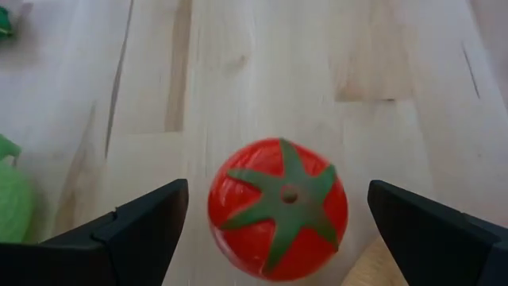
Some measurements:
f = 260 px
If this shot were displayed mirrored, like a selfie preview, is the green toy fruit at x=17, y=198 on the left or right of the red toy tomato at x=278, y=203?
Answer:
right
If a crop box centered on the red toy tomato at x=278, y=203 were slid until it was centered on the green toy fruit at x=17, y=198, would it slide left or right?
Answer:
left
If an ultrasonic sensor beside the lens pinged both, which echo would return first: the red toy tomato at x=278, y=203 or the green toy fruit at x=17, y=198?
Answer:
the red toy tomato
